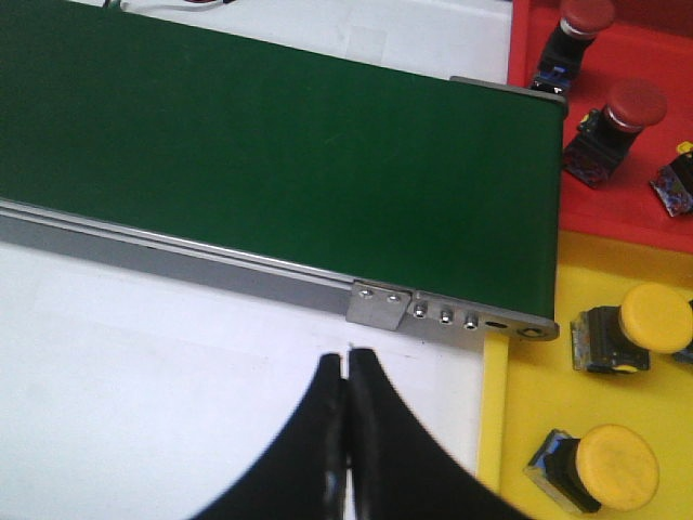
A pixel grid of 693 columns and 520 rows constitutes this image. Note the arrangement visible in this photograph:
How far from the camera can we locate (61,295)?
34.7cm

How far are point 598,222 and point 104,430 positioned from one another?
33.4 cm

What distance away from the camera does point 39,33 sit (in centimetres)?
34.4

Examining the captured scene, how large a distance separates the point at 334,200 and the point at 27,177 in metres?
0.172

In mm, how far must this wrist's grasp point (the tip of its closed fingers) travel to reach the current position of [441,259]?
189

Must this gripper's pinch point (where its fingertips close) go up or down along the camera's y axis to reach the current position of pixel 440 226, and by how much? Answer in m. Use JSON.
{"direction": "up", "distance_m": 0.044}

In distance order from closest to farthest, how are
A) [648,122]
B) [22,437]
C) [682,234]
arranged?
[22,437], [648,122], [682,234]

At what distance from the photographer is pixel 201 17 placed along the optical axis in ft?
1.480

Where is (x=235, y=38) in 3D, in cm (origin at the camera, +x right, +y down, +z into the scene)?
(-7.0, -13.7, 35.2)

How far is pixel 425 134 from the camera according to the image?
1.086 ft

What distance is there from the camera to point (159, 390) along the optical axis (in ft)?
1.066

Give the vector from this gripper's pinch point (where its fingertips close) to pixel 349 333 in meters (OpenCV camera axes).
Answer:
(0.001, 0.024, 0.232)

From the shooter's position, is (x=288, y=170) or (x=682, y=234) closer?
(x=288, y=170)

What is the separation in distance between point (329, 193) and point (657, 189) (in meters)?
0.255

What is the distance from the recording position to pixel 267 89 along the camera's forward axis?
0.337 meters

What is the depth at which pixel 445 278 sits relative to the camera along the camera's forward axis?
0.957 ft

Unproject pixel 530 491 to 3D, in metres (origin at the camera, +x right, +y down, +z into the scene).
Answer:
(0.109, 0.142, 0.313)

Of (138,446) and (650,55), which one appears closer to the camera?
(138,446)

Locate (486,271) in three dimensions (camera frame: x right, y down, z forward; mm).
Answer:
(79, 13, 295)

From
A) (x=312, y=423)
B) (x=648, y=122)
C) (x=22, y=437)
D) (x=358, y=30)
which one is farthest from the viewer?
(x=358, y=30)

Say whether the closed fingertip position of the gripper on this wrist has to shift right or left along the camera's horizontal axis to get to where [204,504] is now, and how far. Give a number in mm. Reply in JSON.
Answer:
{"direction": "left", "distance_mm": 81}

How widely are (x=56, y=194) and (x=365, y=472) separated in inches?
11.10

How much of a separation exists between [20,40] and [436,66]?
0.303 m

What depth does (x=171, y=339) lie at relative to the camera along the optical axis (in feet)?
1.109

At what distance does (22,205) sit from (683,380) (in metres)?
0.413

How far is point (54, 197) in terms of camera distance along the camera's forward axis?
296 mm

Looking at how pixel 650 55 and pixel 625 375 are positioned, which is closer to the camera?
pixel 625 375
